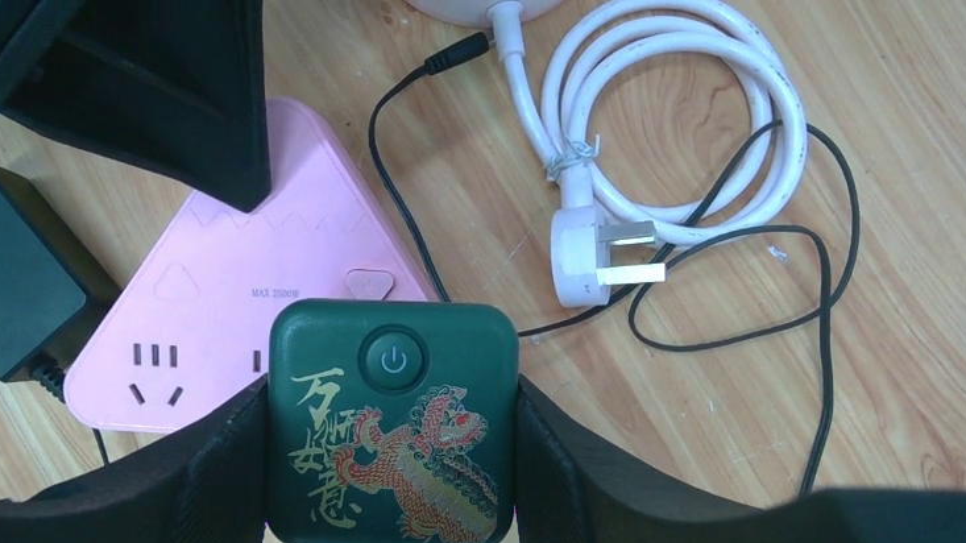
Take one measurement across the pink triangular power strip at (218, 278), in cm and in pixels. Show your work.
Physical size ≈ 12.0 cm
Endpoints: (68, 370), (368, 188)
Size in pixels = √((368 − 68)² + (370 − 188)²) = 351 px
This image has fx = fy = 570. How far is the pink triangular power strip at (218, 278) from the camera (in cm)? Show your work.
Depth = focal length × physical size ÷ size in pixels = 570 × 12.0 ÷ 351 = 19.5 cm
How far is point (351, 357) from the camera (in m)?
0.123
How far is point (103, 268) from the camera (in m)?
0.230
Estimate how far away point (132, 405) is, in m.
0.193
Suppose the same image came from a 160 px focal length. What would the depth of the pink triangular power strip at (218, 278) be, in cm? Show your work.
Depth = focal length × physical size ÷ size in pixels = 160 × 12.0 ÷ 351 = 5.5 cm
